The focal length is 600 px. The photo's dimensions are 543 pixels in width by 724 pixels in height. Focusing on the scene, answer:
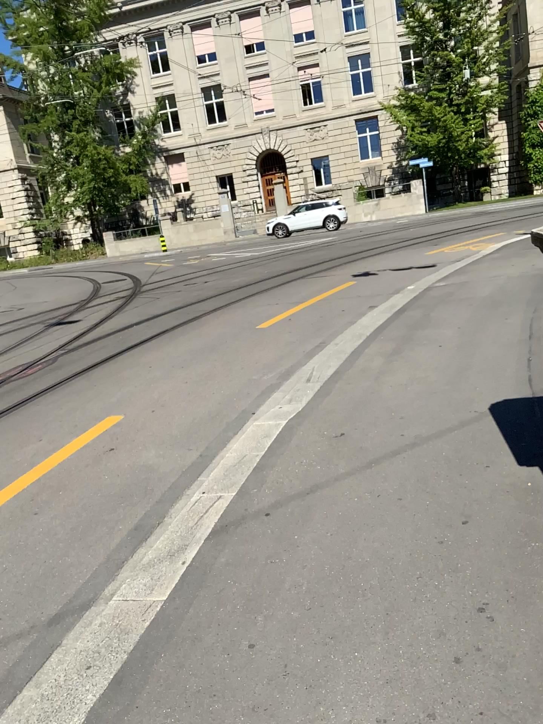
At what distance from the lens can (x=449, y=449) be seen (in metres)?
3.10

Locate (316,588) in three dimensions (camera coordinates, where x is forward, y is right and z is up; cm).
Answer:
(219, 16, -83)

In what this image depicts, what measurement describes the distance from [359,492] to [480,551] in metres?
0.71

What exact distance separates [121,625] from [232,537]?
61 centimetres

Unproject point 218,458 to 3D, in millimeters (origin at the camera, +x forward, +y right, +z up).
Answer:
(3445, -313, -562)

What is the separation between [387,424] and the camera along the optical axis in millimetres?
3604

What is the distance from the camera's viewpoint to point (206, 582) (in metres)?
2.35

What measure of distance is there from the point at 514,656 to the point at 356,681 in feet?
1.51

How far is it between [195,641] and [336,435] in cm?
170

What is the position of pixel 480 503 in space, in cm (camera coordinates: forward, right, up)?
(253, 88, -60)

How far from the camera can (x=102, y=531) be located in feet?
9.80

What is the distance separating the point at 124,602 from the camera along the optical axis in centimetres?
235

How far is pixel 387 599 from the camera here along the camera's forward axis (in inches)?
81.3

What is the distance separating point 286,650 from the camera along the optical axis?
1.92m

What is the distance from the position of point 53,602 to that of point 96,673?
2.20ft

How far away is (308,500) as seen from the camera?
9.29 feet

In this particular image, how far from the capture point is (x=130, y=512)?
3.08 metres
